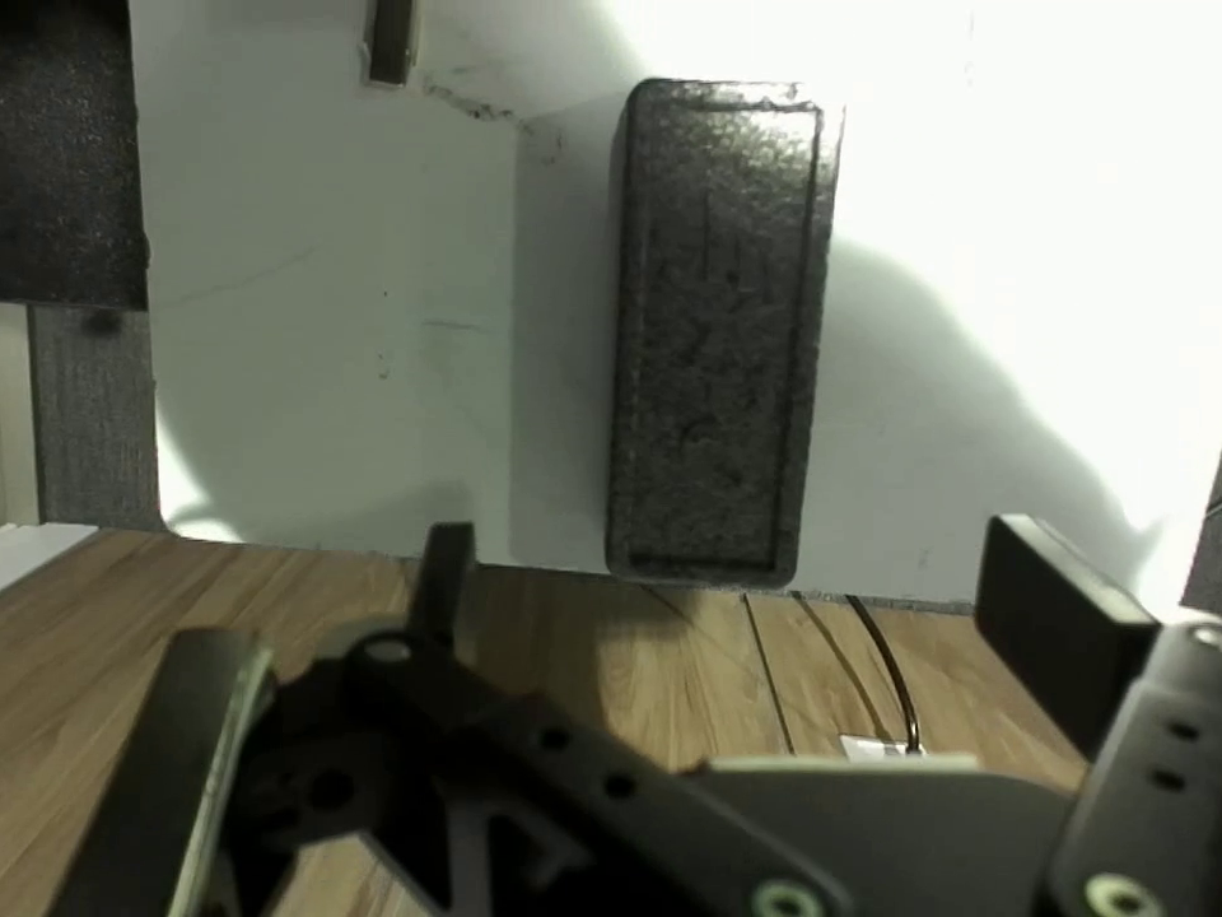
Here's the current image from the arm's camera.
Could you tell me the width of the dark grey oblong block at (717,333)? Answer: 5.0 cm.
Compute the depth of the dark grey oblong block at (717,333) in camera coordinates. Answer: 23.6 cm.
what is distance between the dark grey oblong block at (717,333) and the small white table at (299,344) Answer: 11.7 cm.
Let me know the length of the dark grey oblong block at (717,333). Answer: 12.6 cm.
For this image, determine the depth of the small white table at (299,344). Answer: 26.5 cm.
